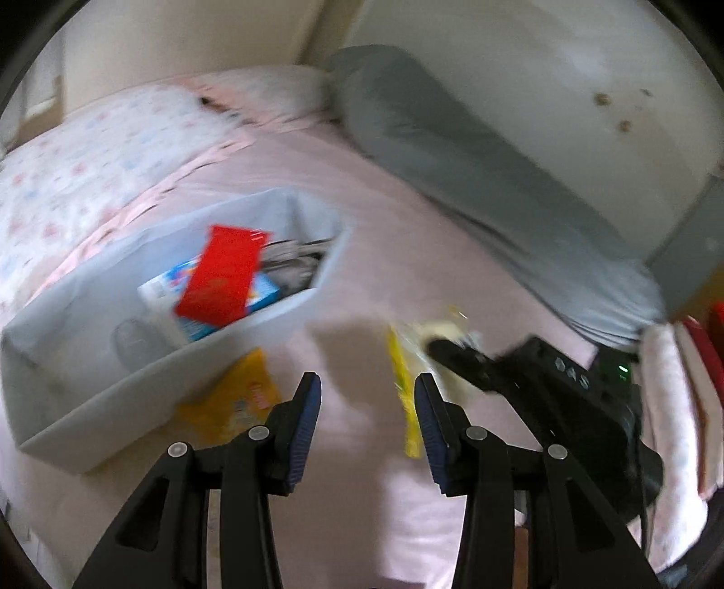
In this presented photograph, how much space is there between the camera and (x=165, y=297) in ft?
0.610

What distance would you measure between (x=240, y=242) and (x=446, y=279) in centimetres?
32.6

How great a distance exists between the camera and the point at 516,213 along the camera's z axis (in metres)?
0.518

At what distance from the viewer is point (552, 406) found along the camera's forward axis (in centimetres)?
9.8

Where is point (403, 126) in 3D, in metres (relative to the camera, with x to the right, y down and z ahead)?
(0.087, -0.438, 0.563)

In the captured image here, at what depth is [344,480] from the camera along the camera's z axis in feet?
0.709

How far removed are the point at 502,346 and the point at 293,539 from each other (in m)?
0.388

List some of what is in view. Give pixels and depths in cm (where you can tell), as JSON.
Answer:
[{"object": "orange packet", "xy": [240, 403], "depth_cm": 17.4}, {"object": "red box", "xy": [222, 281], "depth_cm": 20.6}, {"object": "blue box", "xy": [263, 290], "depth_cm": 22.9}, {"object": "grey bin", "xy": [91, 399]}]

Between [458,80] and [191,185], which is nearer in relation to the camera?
[191,185]

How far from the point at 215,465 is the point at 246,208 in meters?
0.262

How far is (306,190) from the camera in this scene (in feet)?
1.481

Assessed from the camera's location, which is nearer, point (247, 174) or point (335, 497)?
point (335, 497)

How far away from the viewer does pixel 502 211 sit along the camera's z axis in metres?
0.529

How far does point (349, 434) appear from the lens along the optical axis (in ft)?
0.804

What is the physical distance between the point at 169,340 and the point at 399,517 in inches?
9.92

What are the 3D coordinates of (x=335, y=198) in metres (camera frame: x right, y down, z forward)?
(-0.056, -0.197, 0.469)

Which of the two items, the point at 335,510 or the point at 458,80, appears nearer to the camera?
the point at 335,510

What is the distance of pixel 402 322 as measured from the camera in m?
0.354
